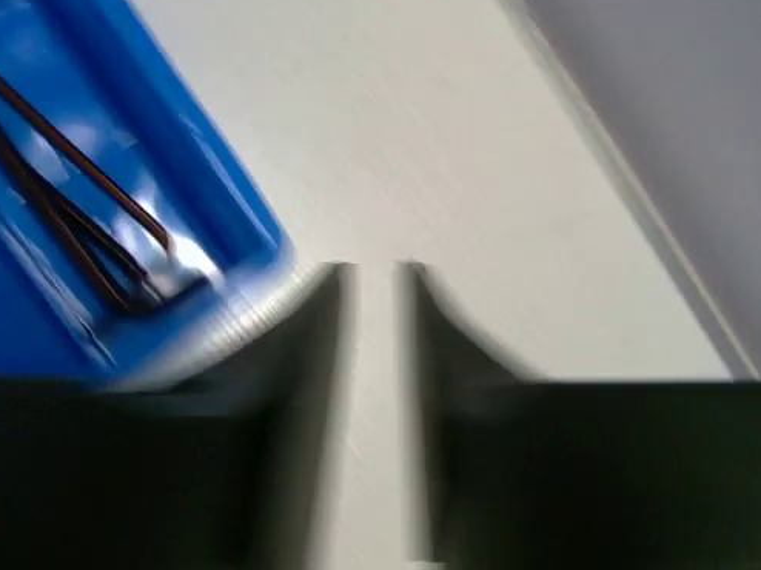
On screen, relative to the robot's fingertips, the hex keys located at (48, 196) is higher.
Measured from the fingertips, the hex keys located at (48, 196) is 21.6 centimeters away.
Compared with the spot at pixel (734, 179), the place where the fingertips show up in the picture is lower.
